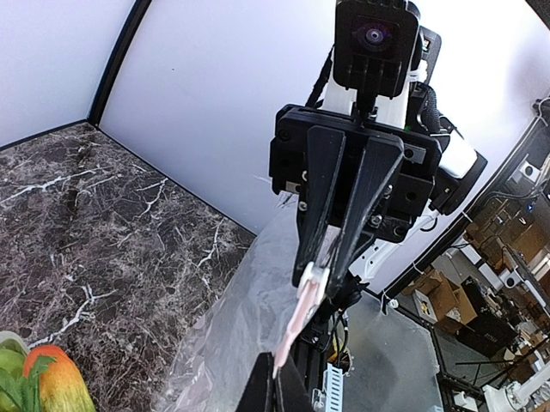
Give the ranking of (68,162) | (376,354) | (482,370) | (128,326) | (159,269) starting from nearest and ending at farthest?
(128,326) < (159,269) < (68,162) < (376,354) < (482,370)

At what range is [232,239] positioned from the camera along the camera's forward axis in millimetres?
663

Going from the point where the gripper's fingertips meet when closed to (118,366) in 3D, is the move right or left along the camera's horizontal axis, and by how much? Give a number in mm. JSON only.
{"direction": "left", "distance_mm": 196}

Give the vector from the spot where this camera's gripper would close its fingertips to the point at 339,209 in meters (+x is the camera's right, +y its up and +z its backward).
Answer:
(0.039, 0.053, -0.075)

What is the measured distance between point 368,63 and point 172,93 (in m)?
0.676

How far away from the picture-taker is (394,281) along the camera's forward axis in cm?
79.2

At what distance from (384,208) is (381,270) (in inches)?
27.71

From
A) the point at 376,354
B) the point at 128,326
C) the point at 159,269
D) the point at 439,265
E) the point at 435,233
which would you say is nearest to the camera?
the point at 128,326

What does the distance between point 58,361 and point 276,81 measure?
2.124 feet

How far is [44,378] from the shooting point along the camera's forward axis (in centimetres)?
14.9

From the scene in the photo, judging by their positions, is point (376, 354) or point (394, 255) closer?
point (376, 354)

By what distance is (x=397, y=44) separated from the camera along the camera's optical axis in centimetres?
10.4

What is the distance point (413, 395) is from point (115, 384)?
64.8 cm

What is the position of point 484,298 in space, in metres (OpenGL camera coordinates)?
(2.514, -1.057, -2.666)

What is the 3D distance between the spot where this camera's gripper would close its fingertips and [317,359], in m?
0.492

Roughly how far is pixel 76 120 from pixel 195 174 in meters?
0.384

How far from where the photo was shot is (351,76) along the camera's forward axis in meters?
0.124

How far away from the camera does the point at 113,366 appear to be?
306 millimetres

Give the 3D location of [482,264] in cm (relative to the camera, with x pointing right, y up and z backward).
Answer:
(59.8, -16.0, -65.9)

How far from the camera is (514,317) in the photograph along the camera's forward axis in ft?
8.938

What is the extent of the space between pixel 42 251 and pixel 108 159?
12.65 inches

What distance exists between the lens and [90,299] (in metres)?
0.358

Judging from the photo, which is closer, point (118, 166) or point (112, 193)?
point (112, 193)

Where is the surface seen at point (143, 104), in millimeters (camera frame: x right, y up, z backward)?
(-331, 276, -710)

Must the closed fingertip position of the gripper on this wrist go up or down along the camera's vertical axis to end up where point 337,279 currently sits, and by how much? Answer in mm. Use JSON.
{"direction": "up", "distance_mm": 26}

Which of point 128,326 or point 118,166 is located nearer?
point 128,326

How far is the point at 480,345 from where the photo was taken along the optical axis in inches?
105.30
